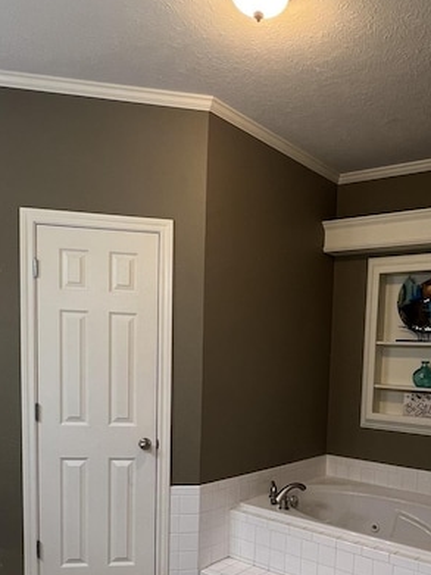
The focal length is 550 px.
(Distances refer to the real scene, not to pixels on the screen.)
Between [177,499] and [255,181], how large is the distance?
5.95 feet

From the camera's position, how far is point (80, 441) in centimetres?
282

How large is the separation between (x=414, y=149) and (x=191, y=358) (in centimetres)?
185

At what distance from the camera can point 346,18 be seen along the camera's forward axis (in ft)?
7.38

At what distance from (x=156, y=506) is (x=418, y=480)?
5.69ft

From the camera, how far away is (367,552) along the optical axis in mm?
2369

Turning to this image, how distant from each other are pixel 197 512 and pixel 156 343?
0.93 m

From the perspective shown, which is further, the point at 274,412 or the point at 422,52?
the point at 274,412

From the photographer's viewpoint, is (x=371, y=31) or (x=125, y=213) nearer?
(x=371, y=31)

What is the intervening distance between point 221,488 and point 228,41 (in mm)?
2127

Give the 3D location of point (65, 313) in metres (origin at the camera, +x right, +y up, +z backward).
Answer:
(-0.73, -0.16, -2.88)

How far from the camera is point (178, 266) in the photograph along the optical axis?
293 centimetres

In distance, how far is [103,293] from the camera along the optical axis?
9.51ft

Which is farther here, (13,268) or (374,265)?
(374,265)

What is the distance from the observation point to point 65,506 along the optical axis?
2773 millimetres

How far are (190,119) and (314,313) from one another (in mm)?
1428

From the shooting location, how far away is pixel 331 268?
387 centimetres

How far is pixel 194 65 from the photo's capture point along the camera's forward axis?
2.69 metres

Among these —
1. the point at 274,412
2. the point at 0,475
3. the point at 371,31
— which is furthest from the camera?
the point at 274,412

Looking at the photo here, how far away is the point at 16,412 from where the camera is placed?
282cm

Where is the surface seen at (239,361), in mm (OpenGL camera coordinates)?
(139, -430, -3083)

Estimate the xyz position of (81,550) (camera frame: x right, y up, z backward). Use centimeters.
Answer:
(-70, -138, -275)

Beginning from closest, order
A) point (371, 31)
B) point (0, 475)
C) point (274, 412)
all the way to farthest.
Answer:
point (371, 31) → point (0, 475) → point (274, 412)
